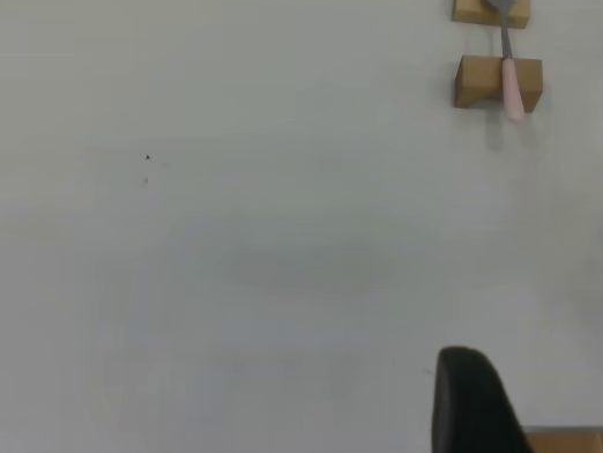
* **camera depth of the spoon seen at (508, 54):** 579 millimeters
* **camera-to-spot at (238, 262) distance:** 511 millimeters
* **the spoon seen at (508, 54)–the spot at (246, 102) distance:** 216 millimeters
